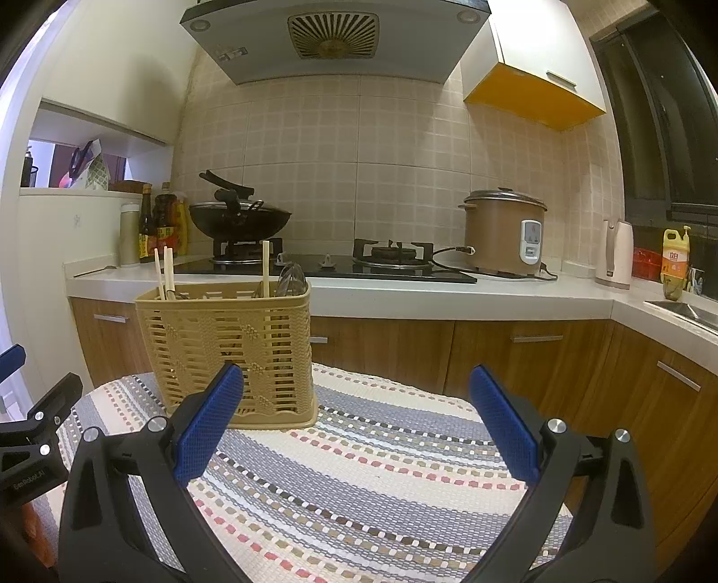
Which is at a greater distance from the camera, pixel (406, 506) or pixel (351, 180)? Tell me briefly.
Of the two, pixel (406, 506) and pixel (351, 180), the farther is pixel (351, 180).
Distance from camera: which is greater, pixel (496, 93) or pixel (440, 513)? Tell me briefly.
Comparing how far pixel (496, 93) and pixel (440, 513) are from the camera, the farther is pixel (496, 93).
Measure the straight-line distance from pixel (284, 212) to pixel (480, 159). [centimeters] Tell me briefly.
Measured in 3D, the distance from pixel (284, 212) to pixel (480, 159) is 79.6 cm.
